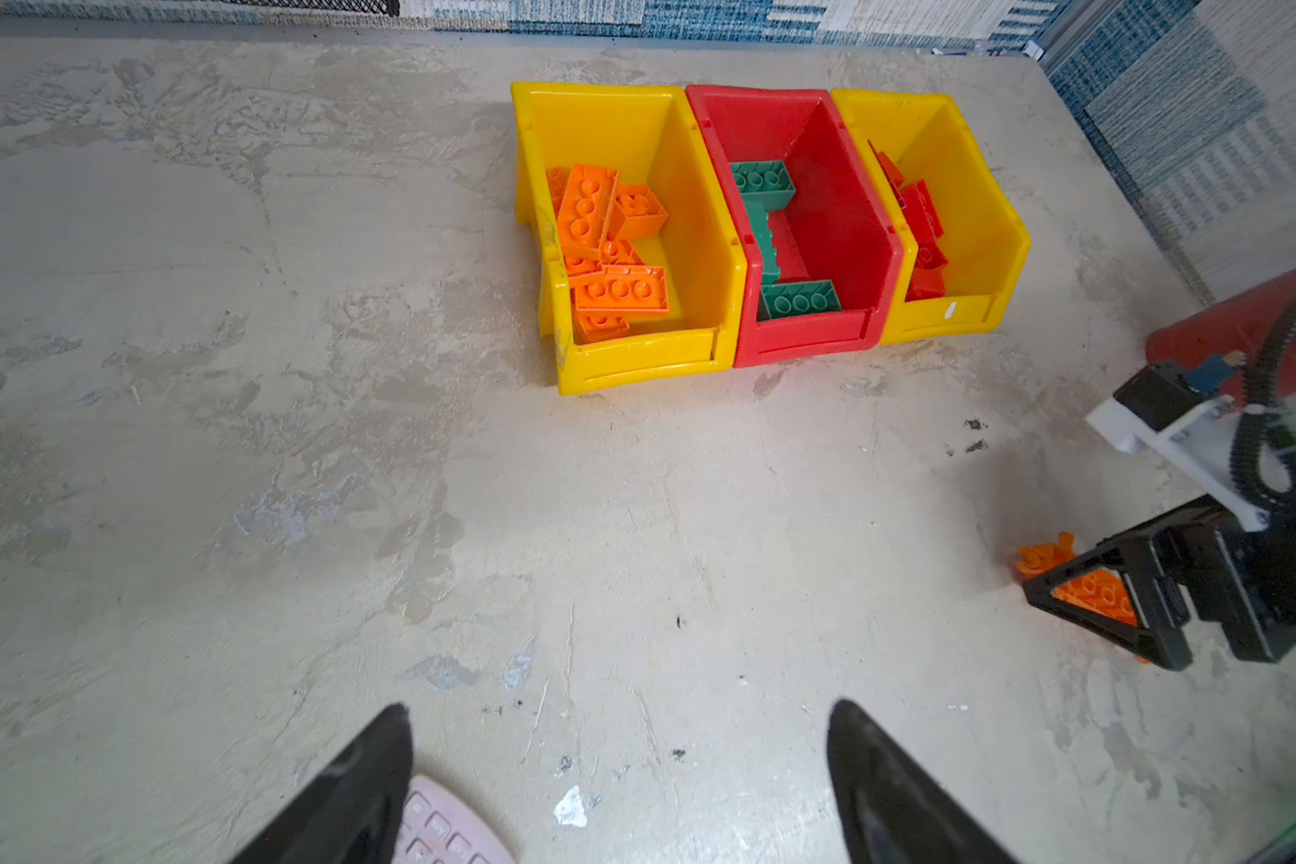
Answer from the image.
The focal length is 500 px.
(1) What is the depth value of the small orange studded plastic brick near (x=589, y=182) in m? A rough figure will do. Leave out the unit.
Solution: 0.33
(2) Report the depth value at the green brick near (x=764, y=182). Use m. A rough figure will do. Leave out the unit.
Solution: 0.41
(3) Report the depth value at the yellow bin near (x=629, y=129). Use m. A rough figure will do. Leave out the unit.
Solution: 0.35
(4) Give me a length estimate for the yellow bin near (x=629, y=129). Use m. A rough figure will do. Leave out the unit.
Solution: 0.18
